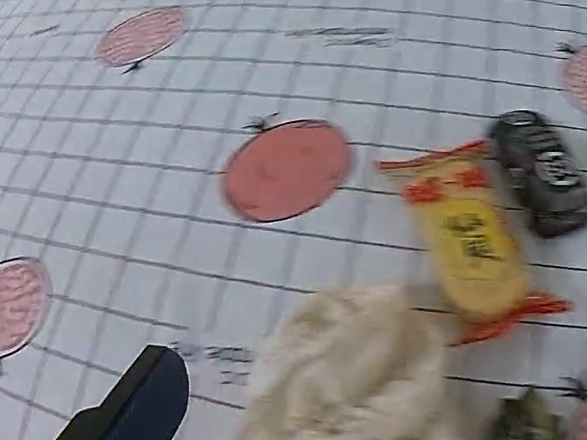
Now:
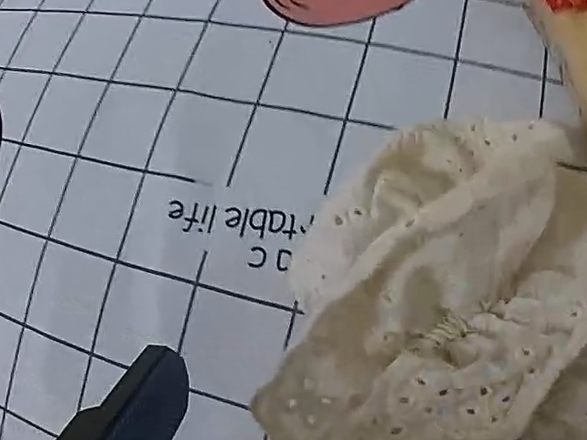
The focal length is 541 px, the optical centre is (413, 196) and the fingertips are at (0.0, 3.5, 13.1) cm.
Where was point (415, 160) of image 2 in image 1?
[319, 314]
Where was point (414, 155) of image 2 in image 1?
[319, 311]
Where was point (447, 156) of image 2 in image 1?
[339, 311]
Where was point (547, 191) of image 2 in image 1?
[385, 332]
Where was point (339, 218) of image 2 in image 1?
[273, 351]
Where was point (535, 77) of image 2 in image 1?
[410, 249]
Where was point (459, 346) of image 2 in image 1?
[336, 425]
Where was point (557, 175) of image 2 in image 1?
[399, 320]
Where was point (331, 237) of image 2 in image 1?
[268, 363]
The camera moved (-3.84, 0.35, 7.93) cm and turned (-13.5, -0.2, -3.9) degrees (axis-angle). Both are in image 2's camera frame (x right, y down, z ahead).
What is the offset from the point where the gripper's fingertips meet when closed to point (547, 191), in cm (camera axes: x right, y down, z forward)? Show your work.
Same point in image 1: (385, 332)
Lens distortion: small
With the camera's turn undone = (385, 332) rotated by (13.5, 0.2, 3.9) degrees = (383, 200)
Shift in x = 383 − 547 = -164 px
Pixels from centre = 383 − 413 = -30 px
Depth = (focal length × move right − pixels from centre × move ahead) ÷ shift = (541 × (-3.84) − (-30) × 7.93) ÷ (-164) = (-2077.44 − (-237.9)) ÷ (-164) = -1839.54 ÷ (-164) = 11.2 cm
Right of the camera = (x − centre x) × depth ÷ focal length = (547 − 413) × 11.2 ÷ 541 = 2.8 cm
Down from the camera = (y − centre y) × depth ÷ focal length = (191 − 196) × 11.2 ÷ 541 = -0.1 cm
Offset = (right, down, depth) − fingertips = (2.8, -0.1, 11.2) − (0.0, 3.5, 13.1) = (2.8, -3.6, -1.9) cm
Would closing now pinch that exact spot? no
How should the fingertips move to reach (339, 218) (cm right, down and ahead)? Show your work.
Same point in image 1: (273, 351)
Lens distortion: too large to triangulate
Depth ≈ 12.1 cm
Right of the camera = (x − centre x) × depth ÷ focal length = (339 − 413) × 12.1 ÷ 541 = -1.7 cm
Down from the camera = (y − centre y) × depth ÷ focal length = (218 − 196) × 12.1 ÷ 541 = 0.5 cm
Offset = (right, down, depth) − fingertips = (-1.7, 0.5, 12.1) − (0.0, 3.5, 13.1) = (-1.7, -3.0, -1.0) cm
Would closing now pinch that exact spot? no
